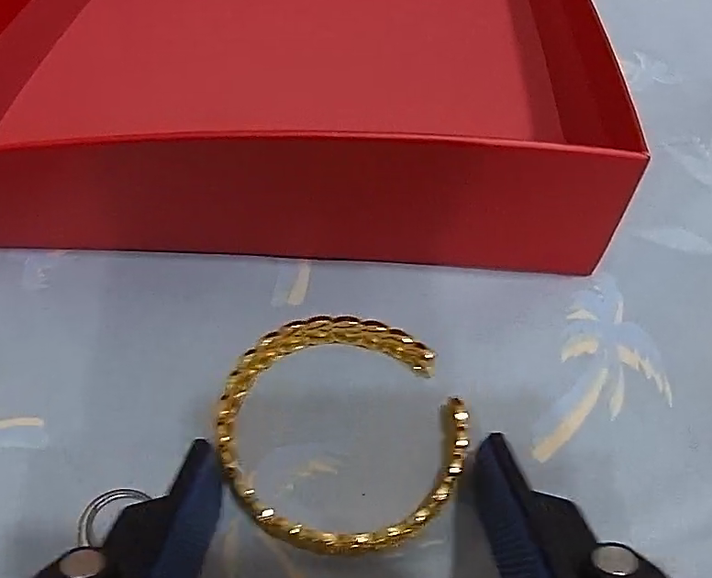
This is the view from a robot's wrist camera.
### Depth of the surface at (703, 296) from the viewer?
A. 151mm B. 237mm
A

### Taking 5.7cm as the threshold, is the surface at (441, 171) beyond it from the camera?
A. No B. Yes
B

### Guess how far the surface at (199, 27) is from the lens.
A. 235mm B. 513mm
A

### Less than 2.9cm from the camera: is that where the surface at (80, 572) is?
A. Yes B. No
B

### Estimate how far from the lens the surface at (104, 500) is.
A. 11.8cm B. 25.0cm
A

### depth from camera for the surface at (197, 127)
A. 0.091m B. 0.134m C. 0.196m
C

